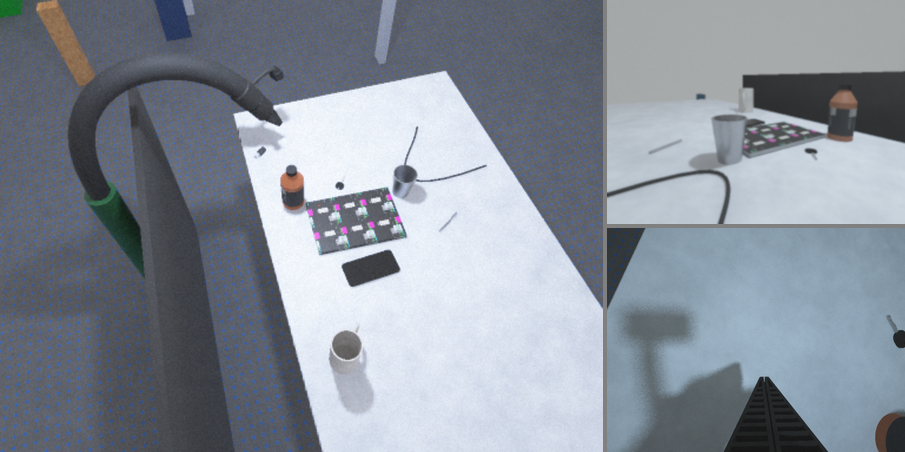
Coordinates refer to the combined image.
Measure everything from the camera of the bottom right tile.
### Is the separation between the key at (897, 334) and the tool tip below 470 millimetres?
yep

